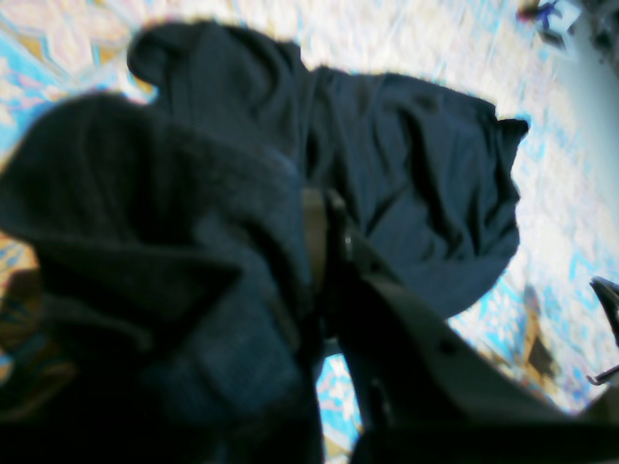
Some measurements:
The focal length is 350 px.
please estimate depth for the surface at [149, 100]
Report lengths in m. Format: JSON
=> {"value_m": 0.276}
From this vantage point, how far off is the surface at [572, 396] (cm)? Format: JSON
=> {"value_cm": 47.4}
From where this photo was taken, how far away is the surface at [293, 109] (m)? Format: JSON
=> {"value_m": 0.323}
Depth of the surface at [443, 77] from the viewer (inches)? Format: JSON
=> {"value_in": 20.9}
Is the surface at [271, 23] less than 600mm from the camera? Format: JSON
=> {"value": true}
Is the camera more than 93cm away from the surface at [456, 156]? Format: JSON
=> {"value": false}
